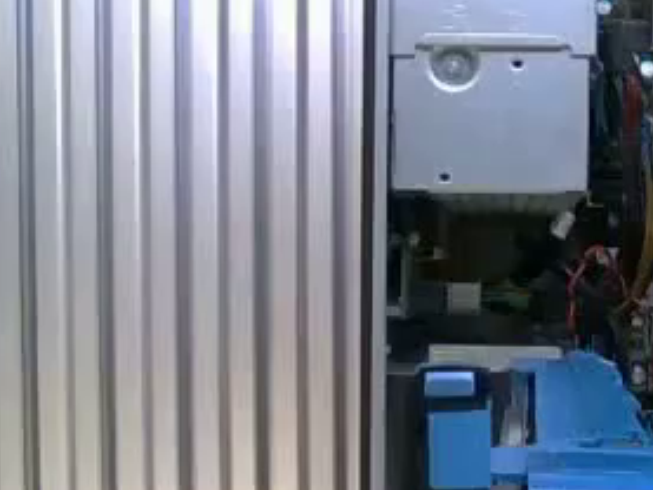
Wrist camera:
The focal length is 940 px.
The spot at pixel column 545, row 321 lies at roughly 38.1 cm from the camera.
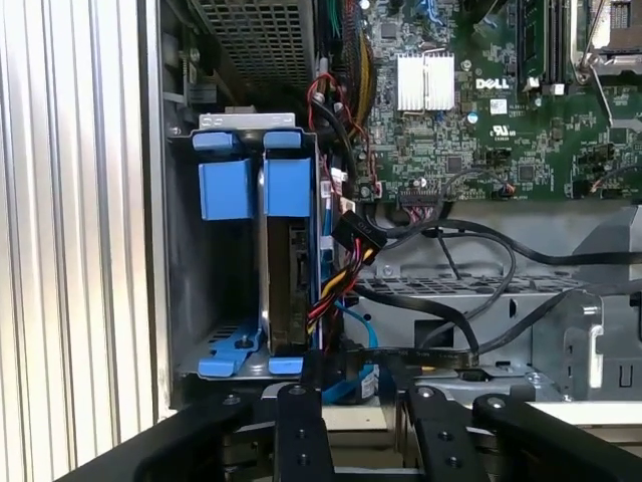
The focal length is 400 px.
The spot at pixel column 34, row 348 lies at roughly 33.9 cm from the camera.
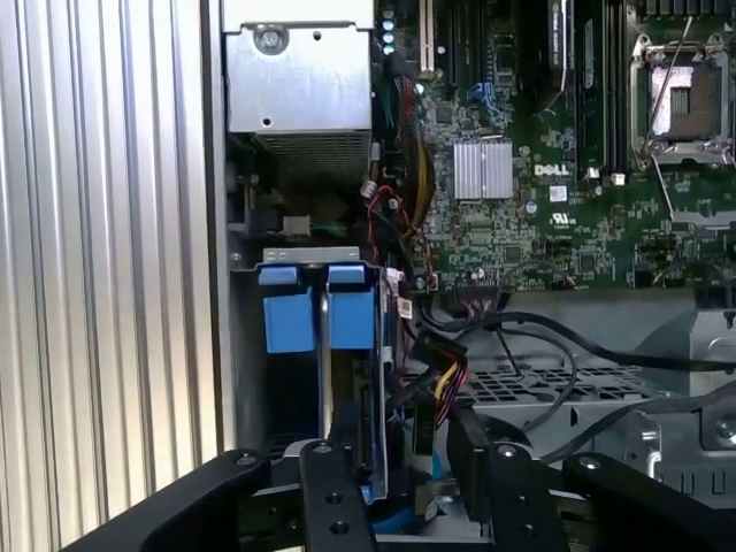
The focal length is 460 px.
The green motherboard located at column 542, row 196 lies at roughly 34.8 cm from the camera.
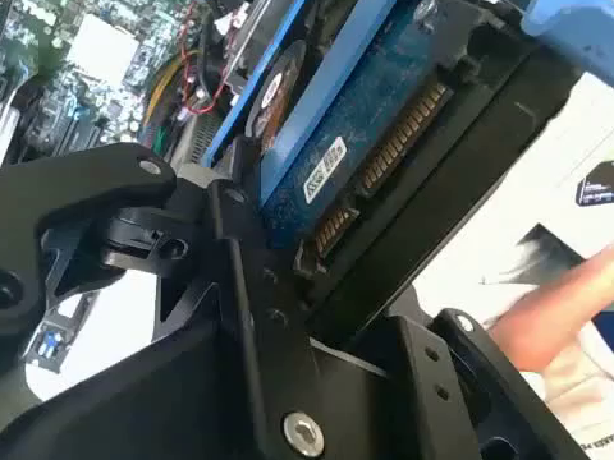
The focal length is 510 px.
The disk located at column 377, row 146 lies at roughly 10.2 cm from the camera.
